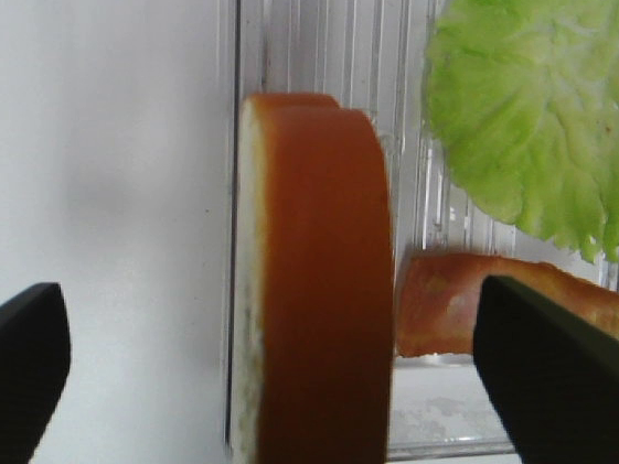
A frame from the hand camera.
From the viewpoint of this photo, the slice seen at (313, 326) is 3.3 inches away.
